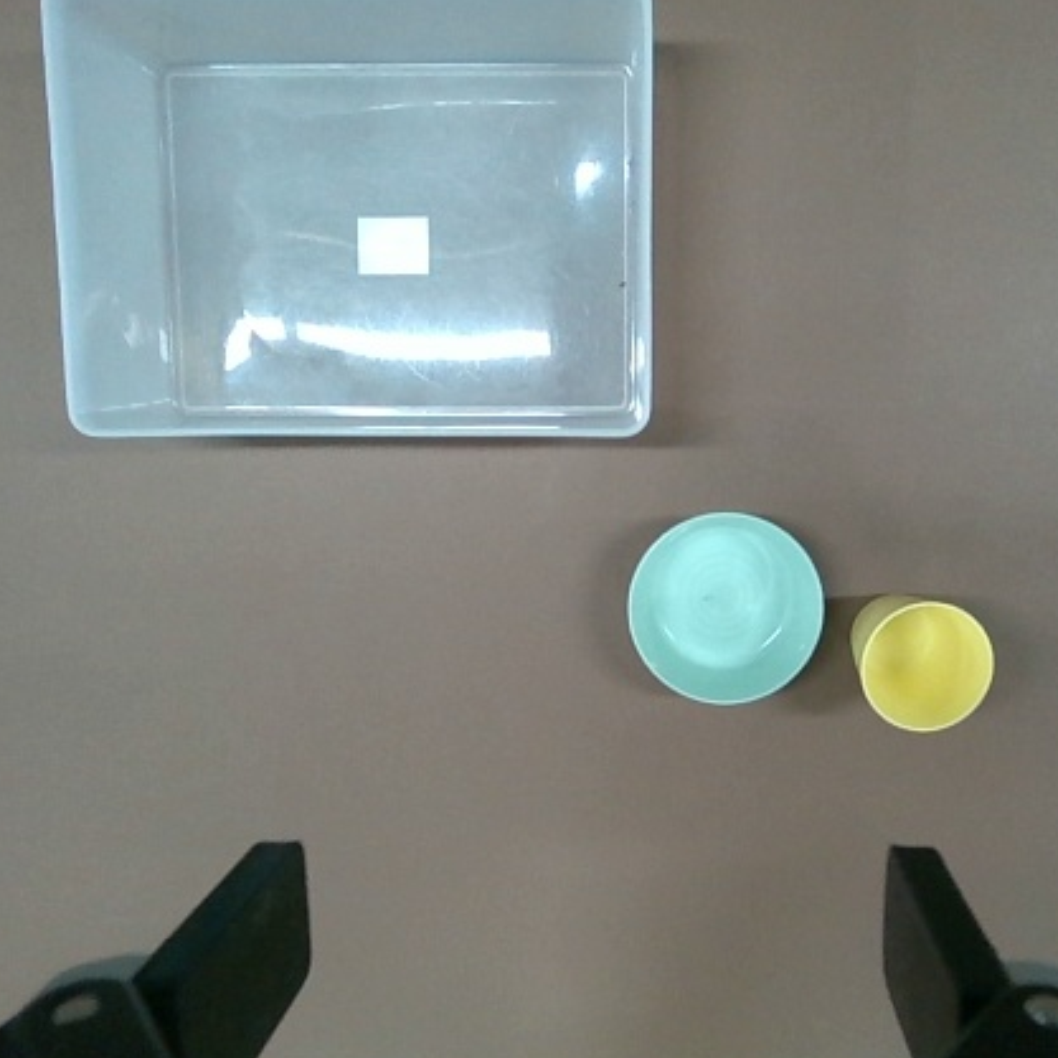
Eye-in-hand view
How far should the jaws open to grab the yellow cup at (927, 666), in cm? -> Around 7.8 centimetres across.
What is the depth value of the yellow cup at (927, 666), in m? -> The depth is 0.594 metres.
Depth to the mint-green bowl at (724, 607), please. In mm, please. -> Looks like 646 millimetres.
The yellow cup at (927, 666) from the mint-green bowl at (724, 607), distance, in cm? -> 13.4 centimetres
